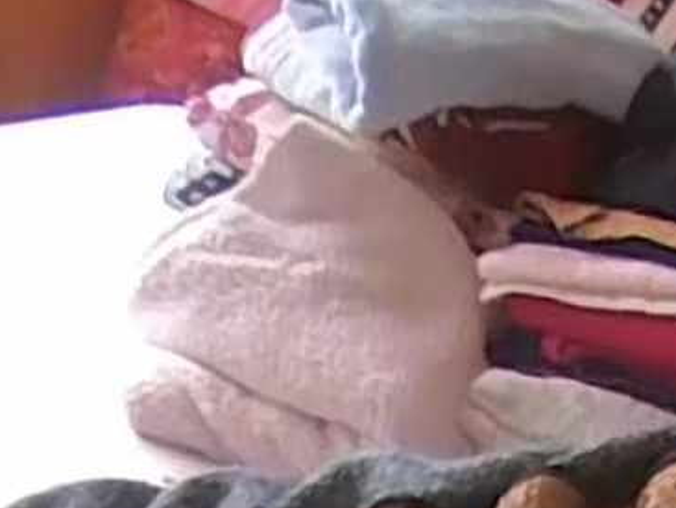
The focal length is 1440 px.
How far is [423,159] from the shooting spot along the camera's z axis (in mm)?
1107

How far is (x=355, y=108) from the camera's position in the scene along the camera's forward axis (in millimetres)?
1070

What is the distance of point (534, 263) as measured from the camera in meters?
0.992

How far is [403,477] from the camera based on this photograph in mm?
253

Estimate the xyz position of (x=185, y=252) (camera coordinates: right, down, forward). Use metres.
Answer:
(-0.113, -0.001, 1.064)

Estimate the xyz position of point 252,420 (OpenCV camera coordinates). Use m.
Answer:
(-0.059, 0.114, 0.989)

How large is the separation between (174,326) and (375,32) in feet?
0.877

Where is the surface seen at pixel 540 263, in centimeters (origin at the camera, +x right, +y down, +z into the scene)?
(13.9, 0.6, 99.0)

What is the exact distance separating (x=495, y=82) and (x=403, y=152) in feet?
0.289

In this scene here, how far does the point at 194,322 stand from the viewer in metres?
1.029

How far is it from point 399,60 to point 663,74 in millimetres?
214

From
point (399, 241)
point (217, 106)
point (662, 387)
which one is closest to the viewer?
point (662, 387)

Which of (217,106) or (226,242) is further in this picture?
(217,106)

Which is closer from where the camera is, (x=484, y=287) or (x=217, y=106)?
(x=484, y=287)

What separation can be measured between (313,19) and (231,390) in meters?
0.356

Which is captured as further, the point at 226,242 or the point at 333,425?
the point at 226,242

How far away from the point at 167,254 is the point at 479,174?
246mm

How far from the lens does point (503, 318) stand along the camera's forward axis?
1001mm

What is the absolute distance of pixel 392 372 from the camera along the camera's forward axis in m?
0.964

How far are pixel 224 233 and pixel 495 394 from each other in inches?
9.85

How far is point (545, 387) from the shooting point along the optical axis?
3.138 feet

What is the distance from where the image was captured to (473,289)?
3.335 ft

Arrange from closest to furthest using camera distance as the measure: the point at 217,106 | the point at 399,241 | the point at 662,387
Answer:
the point at 662,387 → the point at 399,241 → the point at 217,106
